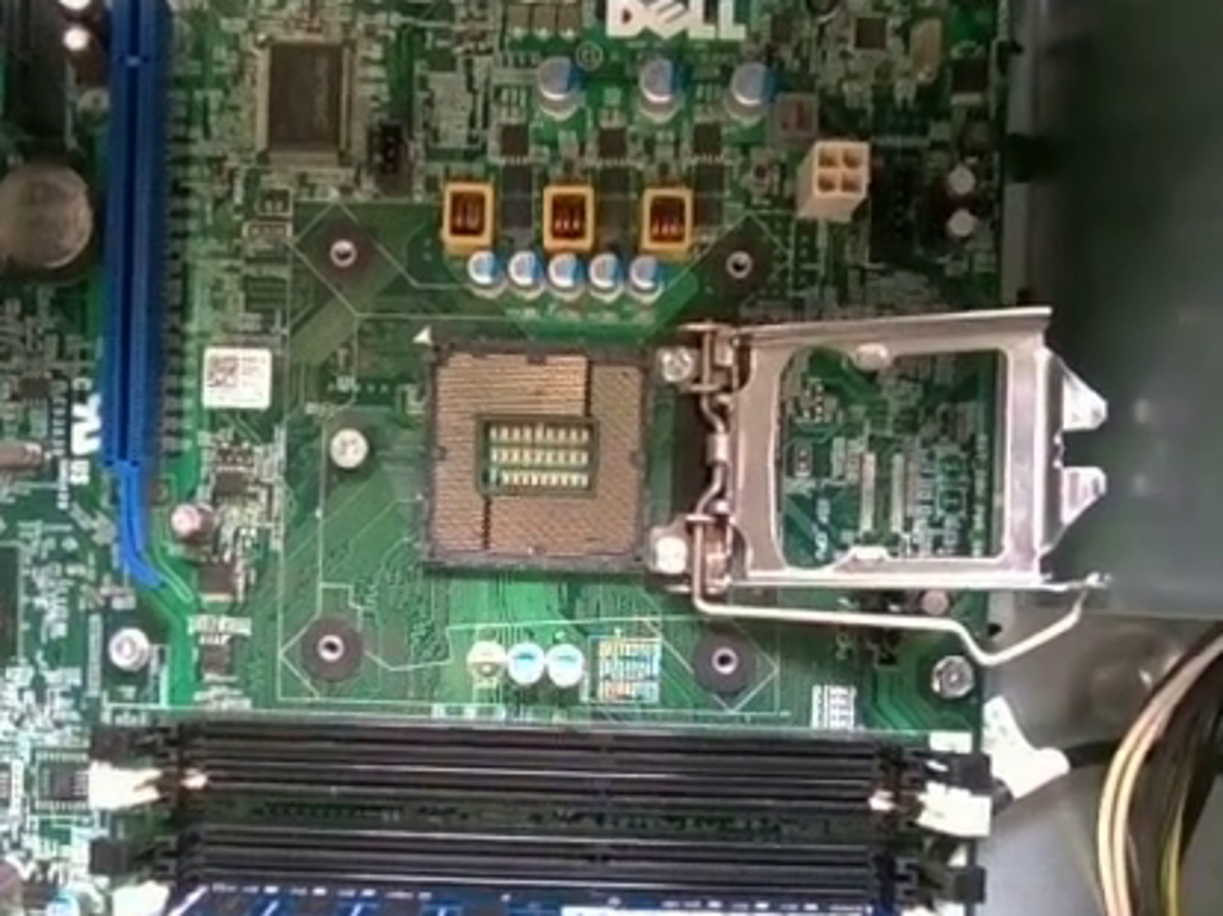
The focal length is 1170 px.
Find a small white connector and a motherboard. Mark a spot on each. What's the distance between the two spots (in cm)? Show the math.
Small white connector: pixel (834, 172), depth ≈ 20.7 cm
Motherboard: pixel (223, 666), depth ≈ 22.4 cm
Offset in the image plane ≈ 14.3 cm
Depth offset = 22.4 − 20.7 = 1.7 cm
Distance = √(offset in the image plane² + depth offset²) = √(14.3² + 1.7²) = 14.4 cm
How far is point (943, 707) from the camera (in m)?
0.221
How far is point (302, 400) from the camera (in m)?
0.222
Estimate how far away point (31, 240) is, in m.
0.217
